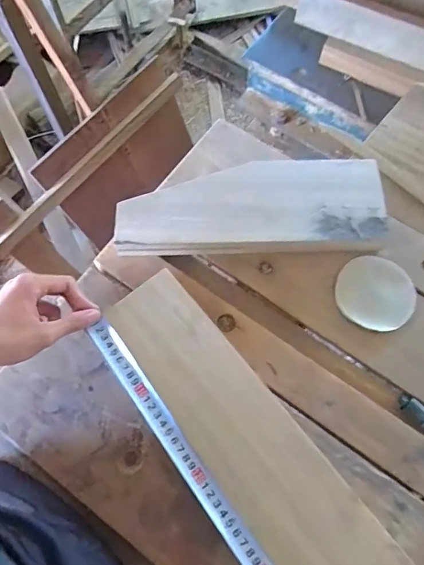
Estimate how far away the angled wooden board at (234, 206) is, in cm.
52.2
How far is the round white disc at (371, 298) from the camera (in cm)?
49.4
